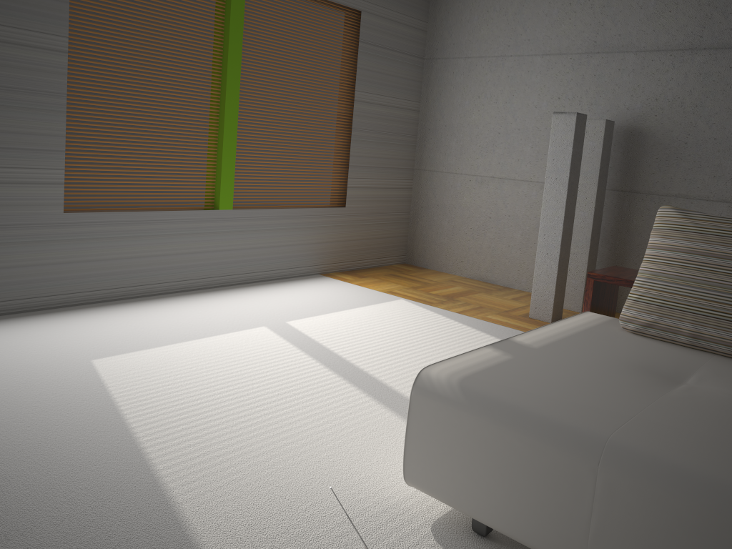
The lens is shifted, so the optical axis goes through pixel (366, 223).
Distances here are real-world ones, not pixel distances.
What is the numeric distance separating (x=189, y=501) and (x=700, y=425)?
1.70m

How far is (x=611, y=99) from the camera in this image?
18.6ft

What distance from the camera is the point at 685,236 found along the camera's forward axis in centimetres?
298

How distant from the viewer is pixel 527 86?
6203 mm

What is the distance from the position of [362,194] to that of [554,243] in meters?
2.20

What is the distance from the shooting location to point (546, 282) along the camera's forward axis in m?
5.12

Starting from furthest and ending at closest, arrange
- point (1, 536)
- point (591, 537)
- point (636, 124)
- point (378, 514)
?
point (636, 124)
point (378, 514)
point (1, 536)
point (591, 537)

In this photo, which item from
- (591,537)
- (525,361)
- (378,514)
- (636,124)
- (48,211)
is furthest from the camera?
(636,124)

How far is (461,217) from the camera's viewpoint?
22.2ft

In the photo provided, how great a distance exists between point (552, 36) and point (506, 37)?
1.62 feet

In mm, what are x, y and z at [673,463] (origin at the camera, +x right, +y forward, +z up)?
(822, 1692, -641)

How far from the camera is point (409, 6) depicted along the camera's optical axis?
669 cm

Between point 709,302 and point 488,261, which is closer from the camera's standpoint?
point 709,302

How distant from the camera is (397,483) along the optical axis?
2447mm

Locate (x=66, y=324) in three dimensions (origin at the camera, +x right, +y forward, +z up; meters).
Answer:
(-1.91, 4.03, -0.64)

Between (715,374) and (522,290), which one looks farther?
(522,290)

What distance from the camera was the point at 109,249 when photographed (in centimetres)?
458

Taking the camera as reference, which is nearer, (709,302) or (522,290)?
(709,302)

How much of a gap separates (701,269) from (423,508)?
164 cm

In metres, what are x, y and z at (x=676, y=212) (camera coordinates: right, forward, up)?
(1.53, 3.11, 0.06)

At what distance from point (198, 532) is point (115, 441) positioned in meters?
0.74

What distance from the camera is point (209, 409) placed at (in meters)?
2.97

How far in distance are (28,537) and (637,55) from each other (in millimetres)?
5498
